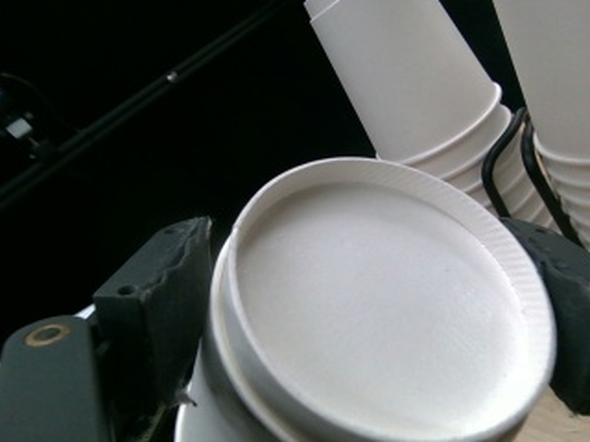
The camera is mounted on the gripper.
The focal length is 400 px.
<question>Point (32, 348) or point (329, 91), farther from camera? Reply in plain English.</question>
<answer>Of point (32, 348) and point (329, 91), the one with the larger depth is point (329, 91).</answer>
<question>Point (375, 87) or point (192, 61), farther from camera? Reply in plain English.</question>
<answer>Of point (375, 87) and point (192, 61), the one with the larger depth is point (192, 61).</answer>
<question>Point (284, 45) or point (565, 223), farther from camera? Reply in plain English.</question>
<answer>Of point (284, 45) and point (565, 223), the one with the larger depth is point (284, 45).</answer>
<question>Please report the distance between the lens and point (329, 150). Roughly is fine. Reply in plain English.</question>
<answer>Relative to the camera, point (329, 150) sits at a depth of 1.5 m.</answer>
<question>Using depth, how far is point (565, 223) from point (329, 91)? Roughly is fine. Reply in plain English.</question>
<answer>Going straight from point (565, 223) to point (329, 91) covers 1.4 m.</answer>
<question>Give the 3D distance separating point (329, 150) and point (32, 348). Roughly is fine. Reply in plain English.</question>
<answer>A straight line from point (329, 150) to point (32, 348) would be 1.5 m long.</answer>
